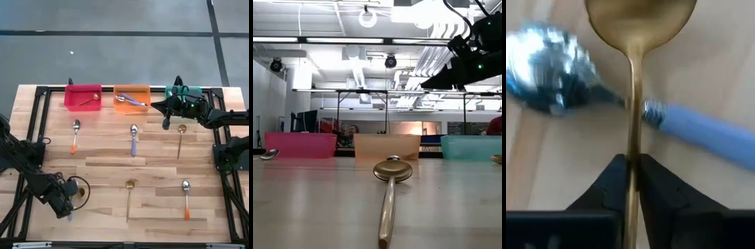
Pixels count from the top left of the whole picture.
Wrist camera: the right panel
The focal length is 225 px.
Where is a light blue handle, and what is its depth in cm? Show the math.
Location: (722, 138)
Edge pixels: (729, 159), (741, 129)
Apparent size = √((741 − 729)² + (159 − 129)²) = 32 px
Real size ≈ 1.6 cm
Distance = focal length × real size / apparent size = 225 × 1.6 / 32 = 11.2 cm
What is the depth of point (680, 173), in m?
0.11
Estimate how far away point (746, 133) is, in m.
0.11
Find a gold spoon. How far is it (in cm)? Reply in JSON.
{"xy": [634, 41], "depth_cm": 8.7}
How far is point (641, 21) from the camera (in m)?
0.09
